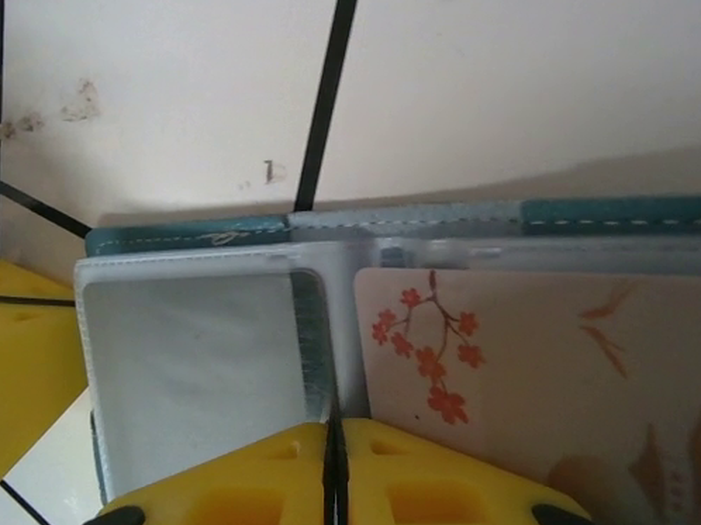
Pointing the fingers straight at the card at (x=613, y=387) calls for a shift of 1.5 inches to the right and 0.8 inches up.
